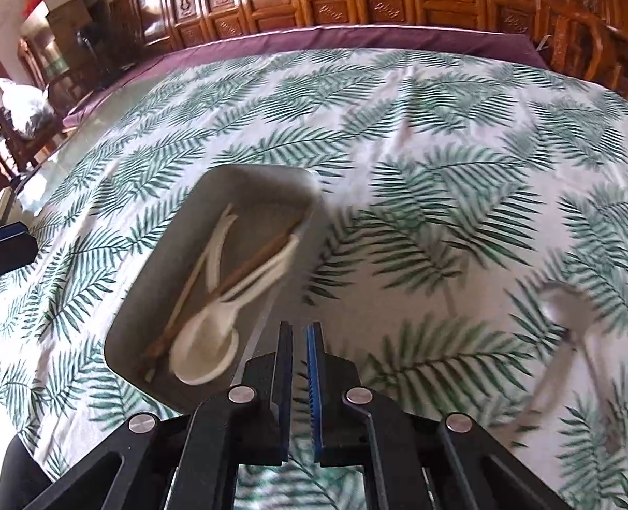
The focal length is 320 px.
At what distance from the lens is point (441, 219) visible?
0.899ft

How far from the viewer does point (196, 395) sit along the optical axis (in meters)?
0.222

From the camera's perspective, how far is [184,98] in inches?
21.55

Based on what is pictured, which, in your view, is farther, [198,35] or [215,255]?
[198,35]

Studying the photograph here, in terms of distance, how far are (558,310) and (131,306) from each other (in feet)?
1.144

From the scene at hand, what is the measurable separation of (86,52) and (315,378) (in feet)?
6.417

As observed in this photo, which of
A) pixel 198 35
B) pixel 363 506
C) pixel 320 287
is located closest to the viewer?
pixel 363 506

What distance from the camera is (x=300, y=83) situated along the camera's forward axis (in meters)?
0.476

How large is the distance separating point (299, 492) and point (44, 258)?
47.9 centimetres

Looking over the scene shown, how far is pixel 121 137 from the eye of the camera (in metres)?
0.518

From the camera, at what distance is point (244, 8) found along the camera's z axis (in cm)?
105.1

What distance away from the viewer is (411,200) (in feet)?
0.962

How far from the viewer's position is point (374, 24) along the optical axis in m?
0.953

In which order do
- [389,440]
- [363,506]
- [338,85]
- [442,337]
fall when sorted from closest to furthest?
1. [389,440]
2. [363,506]
3. [442,337]
4. [338,85]

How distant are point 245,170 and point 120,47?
1863 millimetres

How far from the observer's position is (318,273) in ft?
0.873

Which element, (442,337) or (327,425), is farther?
(442,337)

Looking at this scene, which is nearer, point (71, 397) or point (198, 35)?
point (71, 397)

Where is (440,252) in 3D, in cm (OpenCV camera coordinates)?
(10.7, -0.2, 25.5)

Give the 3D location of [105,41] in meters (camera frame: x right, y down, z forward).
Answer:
(-1.144, -1.198, 1.193)

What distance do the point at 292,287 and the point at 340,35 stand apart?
1022mm

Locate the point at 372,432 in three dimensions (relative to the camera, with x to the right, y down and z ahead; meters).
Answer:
(0.015, 0.043, 0.068)

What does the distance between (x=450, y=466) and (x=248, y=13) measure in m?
1.517
